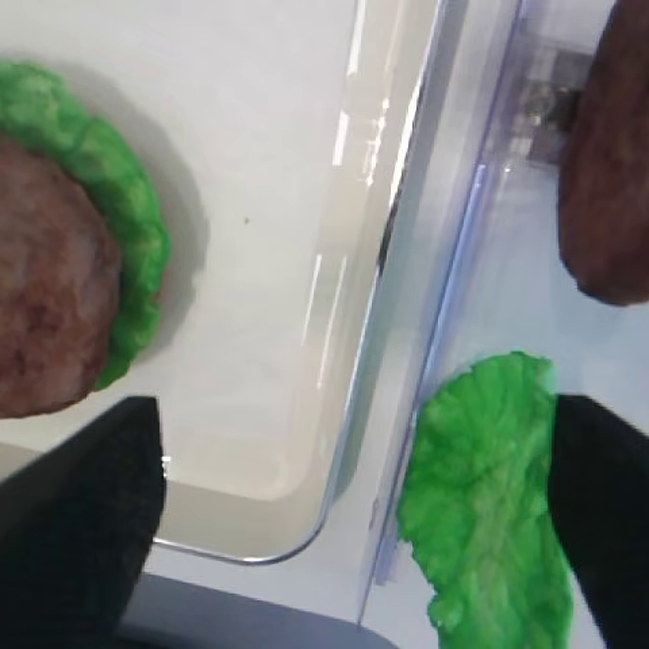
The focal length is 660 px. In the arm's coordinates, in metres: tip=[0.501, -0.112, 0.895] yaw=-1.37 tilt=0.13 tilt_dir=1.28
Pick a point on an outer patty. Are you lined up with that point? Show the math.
Outer patty: pixel (19, 250)
Going straight down, the gripper lands at: (393, 273)
Gap right in the picture ≈ -0.104 m
Gap up in the picture ≈ 0.016 m
Picture right, in the arm's axes = (cos(yaw), sin(yaw)) = (cos(-1.37), sin(-1.37)) = (0.199, -0.980)
Picture up, in the arm's axes = (-sin(yaw), cos(yaw)) = (0.980, 0.199)
Move = gap right × picture right + gap up × picture up = -0.104 × (0.199, -0.980) + 0.016 × (0.980, 0.199) = (-0.005, 0.105) m
Target = tip + move = (0.501, -0.112) + (-0.005, 0.105) = (0.496, -0.007) m
Length of the move = √((-0.005)² + 0.105²) = 0.105 m
Lined up (within 0.02 m)? 0.105 ≥ 0.02, so no
